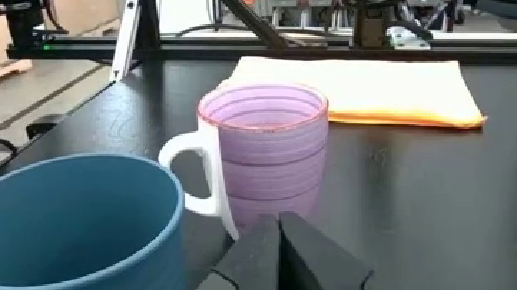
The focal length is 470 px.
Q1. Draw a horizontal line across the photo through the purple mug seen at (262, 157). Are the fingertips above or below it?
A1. In the photo, the fingertips are below the purple mug seen at (262, 157).

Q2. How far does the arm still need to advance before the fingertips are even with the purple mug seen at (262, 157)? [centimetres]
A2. Around 16.4 cm forward.

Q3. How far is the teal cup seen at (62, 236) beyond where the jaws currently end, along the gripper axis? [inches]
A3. 3.4 in forward.

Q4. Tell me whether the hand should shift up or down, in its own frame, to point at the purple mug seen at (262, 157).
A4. Move down.

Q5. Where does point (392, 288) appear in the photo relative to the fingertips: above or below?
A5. In the photo, point (392, 288) is below the fingertips.

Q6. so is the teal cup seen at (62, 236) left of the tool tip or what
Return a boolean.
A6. true

